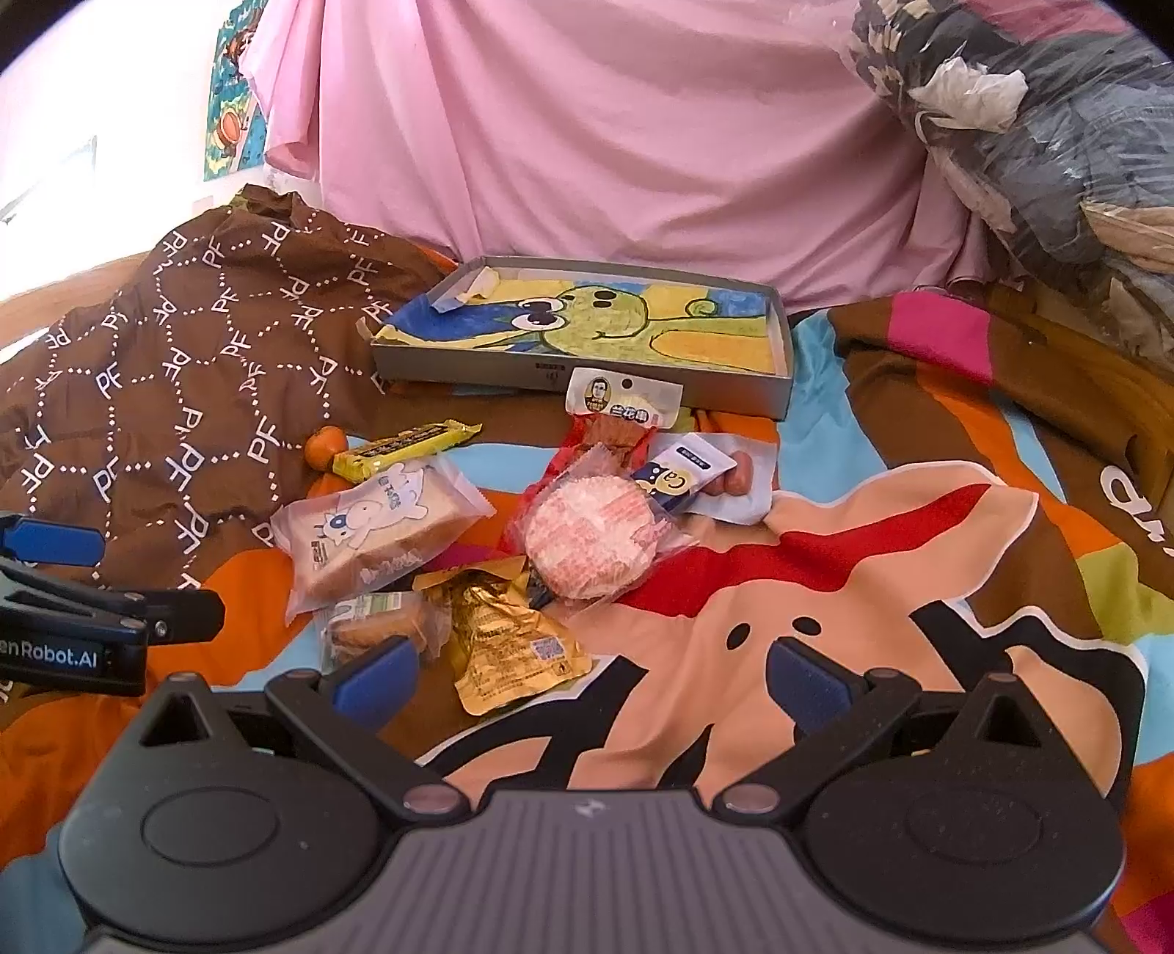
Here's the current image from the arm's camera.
[request] After swapping the toast pack at (x=374, y=531) with the round pink cake, is the toast pack at (x=374, y=531) on the left or right side of the round pink cake, as seen by the camera?
[reply] right
[request] Between the claim that the sausage pack at (x=739, y=475) is further left than the toast pack at (x=374, y=531) and the claim that the toast pack at (x=374, y=531) is further left than the sausage pack at (x=739, y=475), which is mistaken, the first claim or the second claim?
[reply] the first claim
[request] Tracing a straight line with your finger from the yellow bar toward the sausage pack at (x=739, y=475), do you move left or right?
[reply] right
[request] Assuming the gold pouch and the red snack pack at (x=616, y=418) were identical in real size, which would cover more pixels, the gold pouch or the red snack pack at (x=616, y=418)?
[reply] the gold pouch
[request] Using only one horizontal arrow key, which one, right or left, walks a crosshair from the yellow bar onto the red snack pack at (x=616, y=418)?
[reply] right
